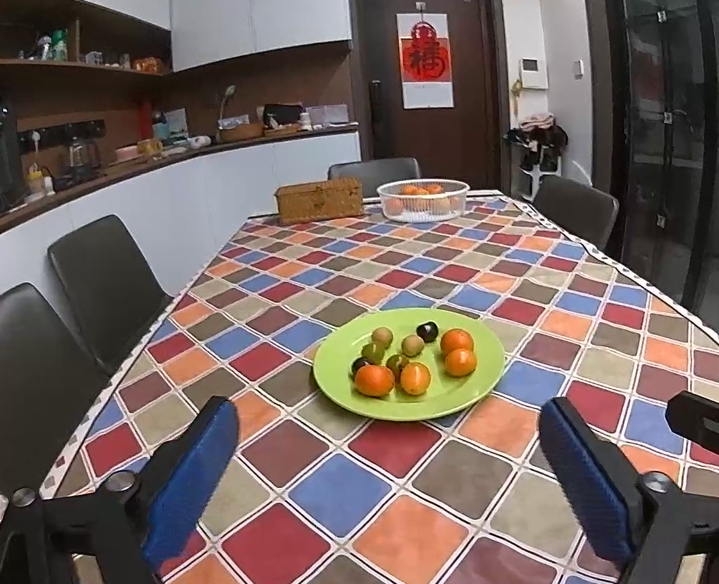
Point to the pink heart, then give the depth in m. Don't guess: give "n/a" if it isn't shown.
n/a
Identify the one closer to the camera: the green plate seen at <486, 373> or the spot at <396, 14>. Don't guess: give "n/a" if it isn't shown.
The green plate seen at <486, 373>
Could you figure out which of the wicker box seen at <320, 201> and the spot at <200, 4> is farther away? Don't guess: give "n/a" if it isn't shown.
The spot at <200, 4>
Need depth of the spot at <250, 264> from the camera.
~0.9 m
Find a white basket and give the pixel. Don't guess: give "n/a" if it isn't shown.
<393, 209>
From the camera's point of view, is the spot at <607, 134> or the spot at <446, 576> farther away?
The spot at <607, 134>
